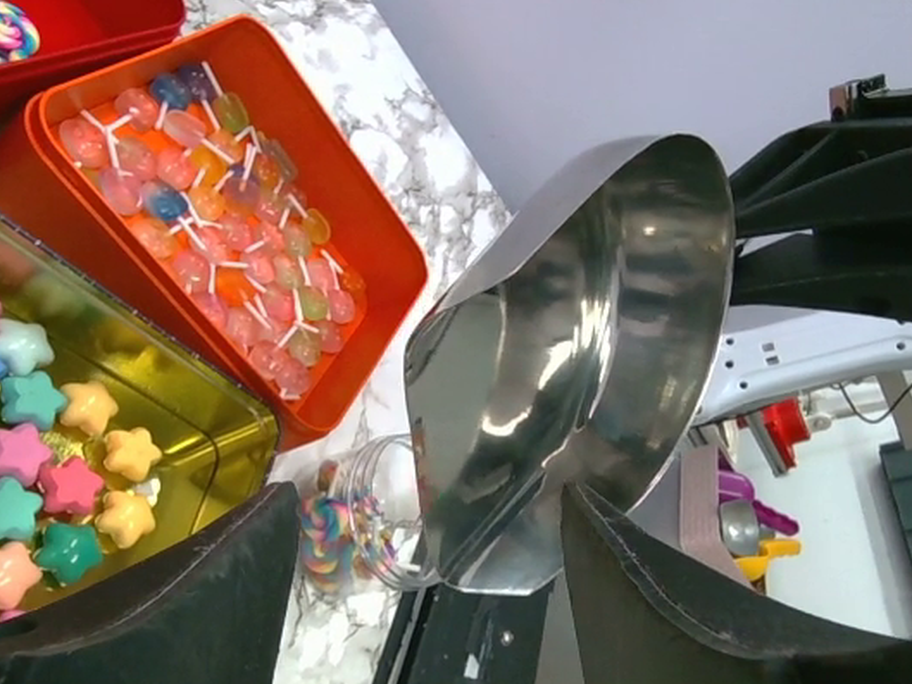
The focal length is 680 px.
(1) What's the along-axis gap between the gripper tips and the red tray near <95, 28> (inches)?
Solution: 12 inches
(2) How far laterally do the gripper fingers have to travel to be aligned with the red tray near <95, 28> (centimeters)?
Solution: left 18 centimeters
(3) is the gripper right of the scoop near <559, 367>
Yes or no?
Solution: no
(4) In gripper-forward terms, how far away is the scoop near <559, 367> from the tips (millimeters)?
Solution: 63 millimeters
